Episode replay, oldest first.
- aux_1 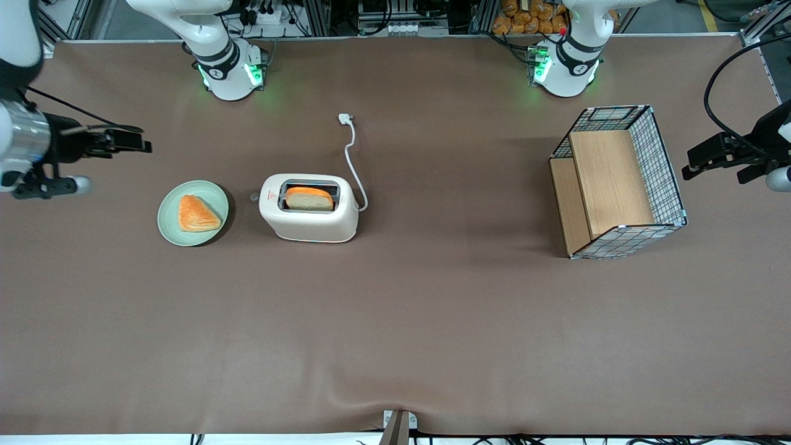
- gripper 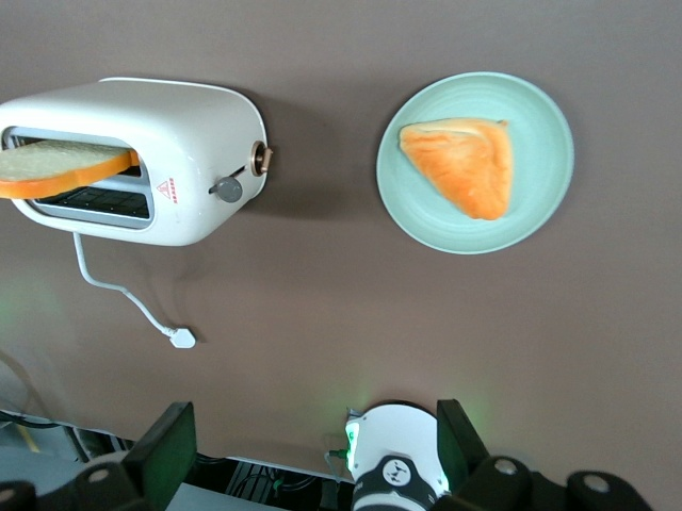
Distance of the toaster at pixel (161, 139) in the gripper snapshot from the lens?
~34.4 cm
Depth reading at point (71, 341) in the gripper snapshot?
~76.5 cm
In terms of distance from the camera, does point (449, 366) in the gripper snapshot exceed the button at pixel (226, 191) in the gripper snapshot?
yep
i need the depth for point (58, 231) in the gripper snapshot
~63.7 cm
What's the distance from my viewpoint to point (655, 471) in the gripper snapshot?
~62.2 cm
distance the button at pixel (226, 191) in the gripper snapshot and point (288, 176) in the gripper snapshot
~14.9 cm
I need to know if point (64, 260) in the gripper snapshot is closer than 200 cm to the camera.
yep
